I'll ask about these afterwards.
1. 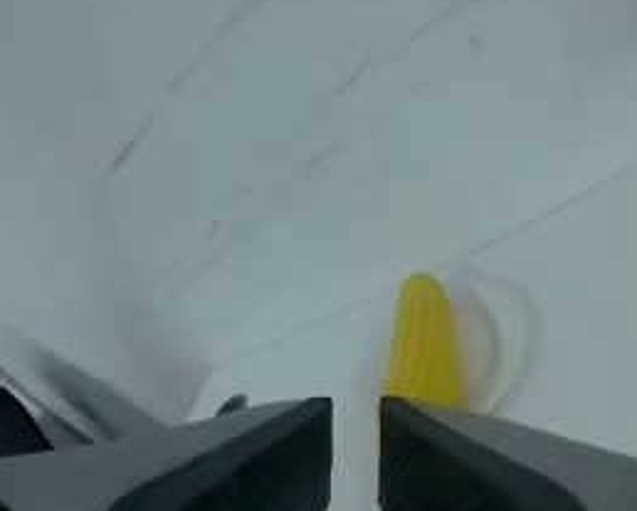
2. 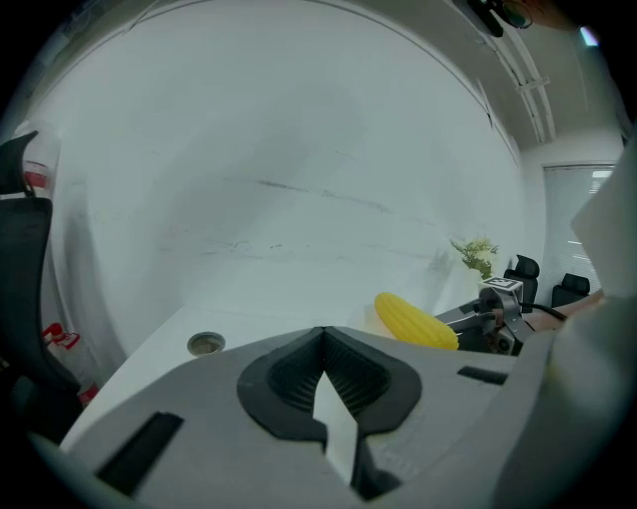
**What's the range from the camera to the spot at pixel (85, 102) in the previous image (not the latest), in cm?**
36.8 centimeters

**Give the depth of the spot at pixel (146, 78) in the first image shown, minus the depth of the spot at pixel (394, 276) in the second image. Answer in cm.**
-8.1 centimeters

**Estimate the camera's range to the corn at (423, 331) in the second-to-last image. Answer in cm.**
28.9 centimeters

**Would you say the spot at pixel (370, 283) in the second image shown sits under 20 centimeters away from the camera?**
No

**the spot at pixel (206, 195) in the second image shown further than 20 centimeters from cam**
Yes

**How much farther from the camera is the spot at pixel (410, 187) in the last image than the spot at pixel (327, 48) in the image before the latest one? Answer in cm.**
10.0 centimeters

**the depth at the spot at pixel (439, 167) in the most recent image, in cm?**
40.0 centimeters

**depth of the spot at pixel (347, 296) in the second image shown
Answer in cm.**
38.8 centimeters

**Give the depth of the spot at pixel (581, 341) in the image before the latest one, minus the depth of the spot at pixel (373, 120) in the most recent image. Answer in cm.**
-10.4 centimeters

